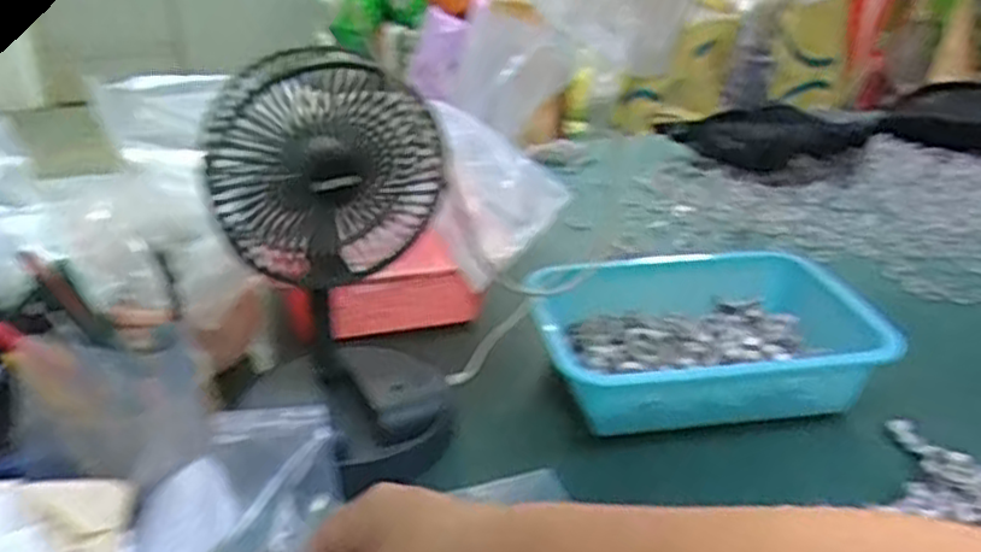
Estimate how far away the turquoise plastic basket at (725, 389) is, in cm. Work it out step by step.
Opposite edges: (551, 363), (899, 329)
Actual size ≈ 30.2 cm
Size in the image = √((899 − 551)² + (363 − 329)²) = 350 px
Focal length ≈ 830 px
Distance from the camera = focal length × actual size ÷ size in the image = 830 × 30.2 ÷ 350 = 71.6 cm
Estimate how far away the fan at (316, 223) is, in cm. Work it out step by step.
Opposite edges: (250, 63), (437, 462)
Actual size ≈ 32.8 cm
Size in the image = √((437 − 250)² + (462 − 63)²) = 441 px
Distance from the camera = focal length × actual size ÷ size in the image = 830 × 32.8 ÷ 441 = 61.7 cm
